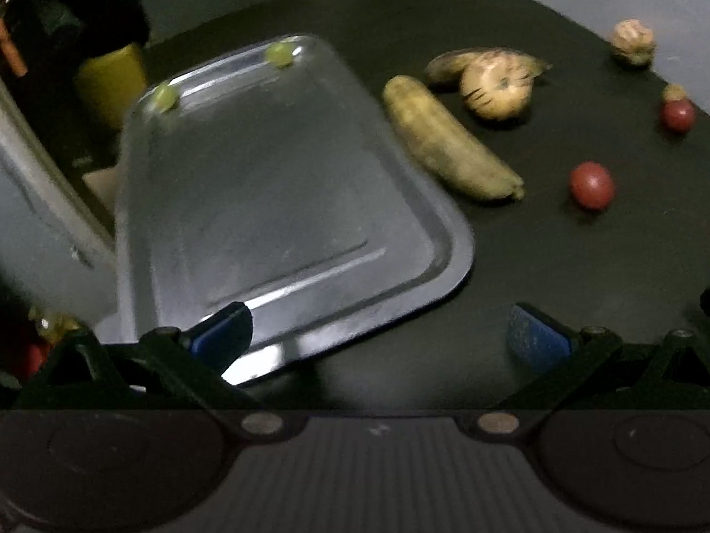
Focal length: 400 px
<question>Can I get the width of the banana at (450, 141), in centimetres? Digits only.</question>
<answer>3.8</answer>
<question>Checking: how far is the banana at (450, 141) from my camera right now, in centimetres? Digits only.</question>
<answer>24.4</answer>
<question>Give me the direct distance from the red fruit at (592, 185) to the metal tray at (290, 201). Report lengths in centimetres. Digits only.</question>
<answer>20.0</answer>
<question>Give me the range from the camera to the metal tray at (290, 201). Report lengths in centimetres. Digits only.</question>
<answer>26.6</answer>
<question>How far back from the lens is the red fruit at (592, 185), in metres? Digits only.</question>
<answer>0.233</answer>
